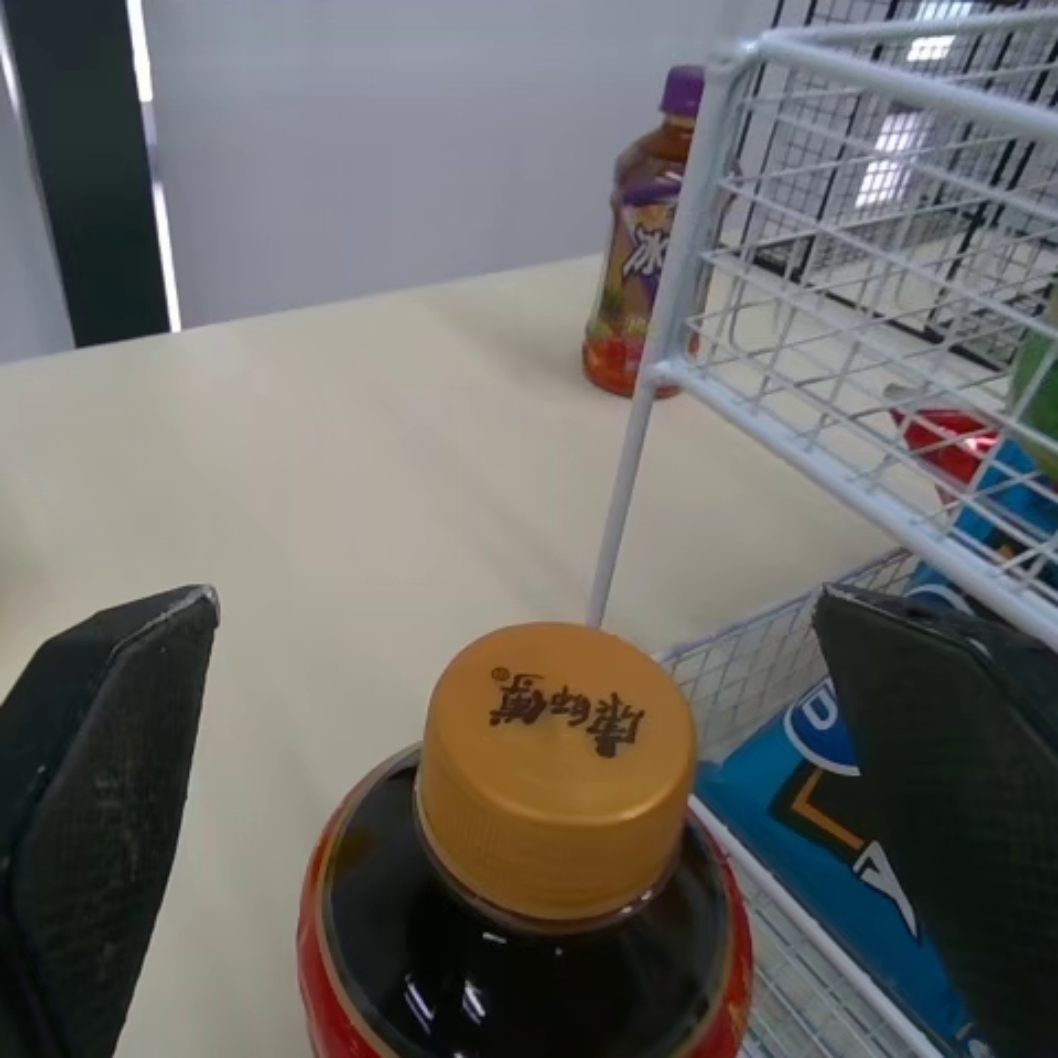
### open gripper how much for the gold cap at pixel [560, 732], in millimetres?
28 millimetres

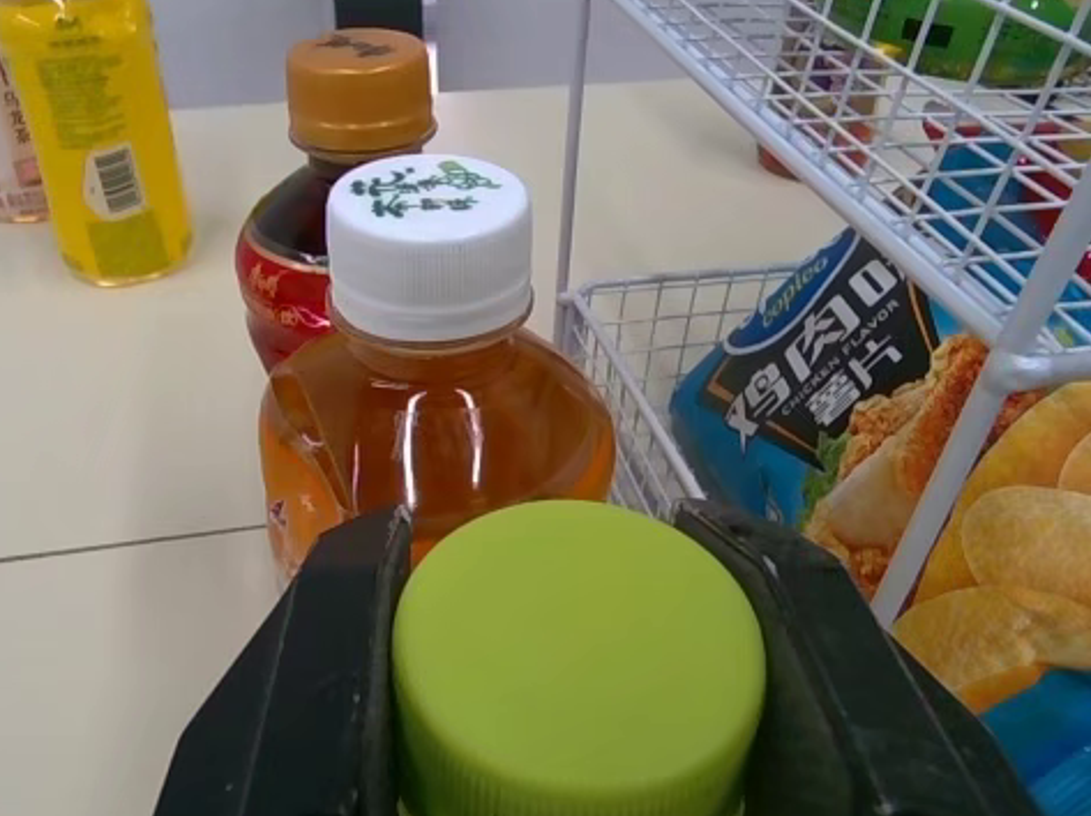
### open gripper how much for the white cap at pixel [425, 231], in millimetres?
29 millimetres

